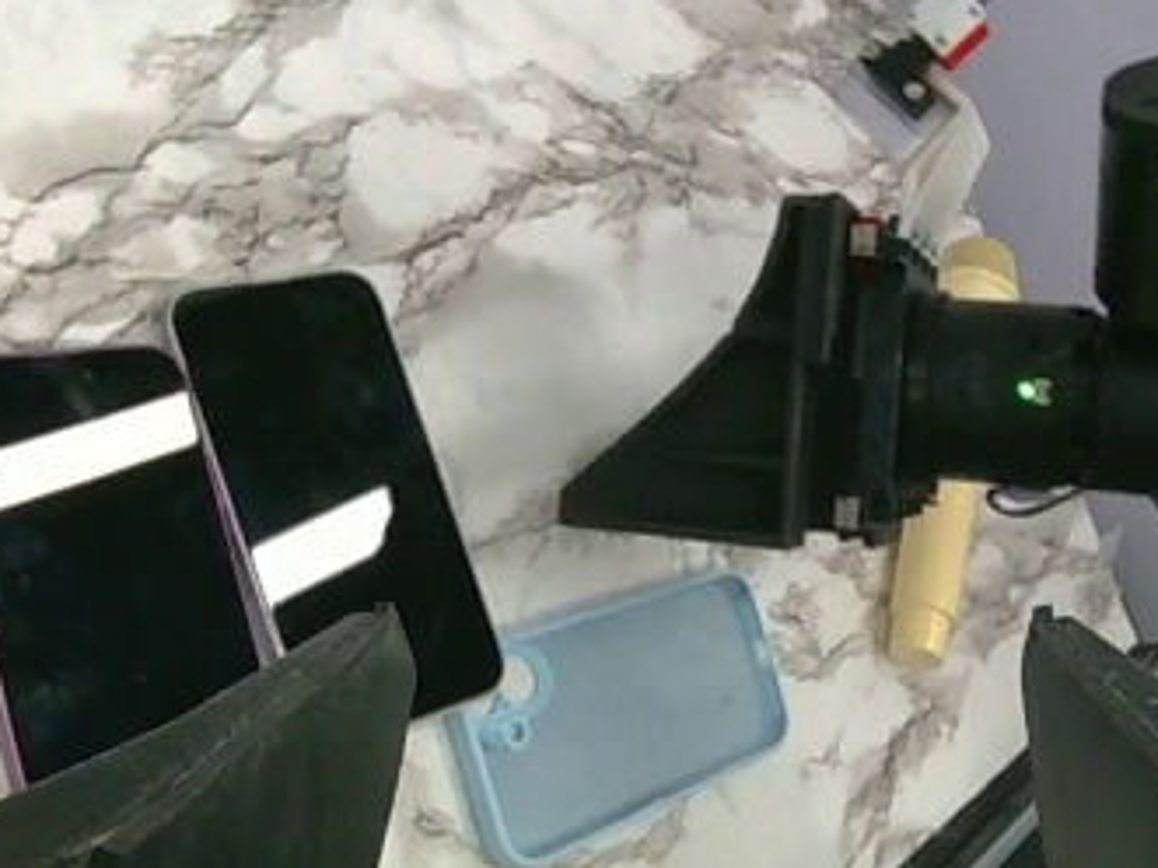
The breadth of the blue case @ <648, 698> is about 8.0 cm.
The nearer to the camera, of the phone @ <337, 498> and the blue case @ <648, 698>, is the phone.
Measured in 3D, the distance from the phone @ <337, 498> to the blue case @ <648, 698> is 14.5 cm.
